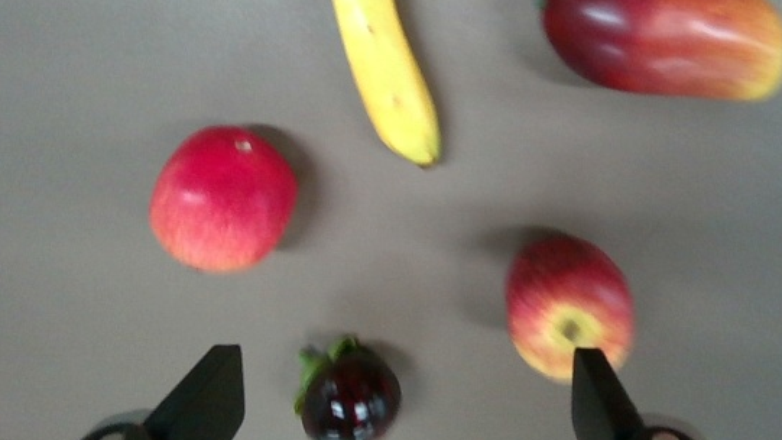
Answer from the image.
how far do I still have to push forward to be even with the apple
11.5 cm
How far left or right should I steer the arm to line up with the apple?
7.4 cm to the right
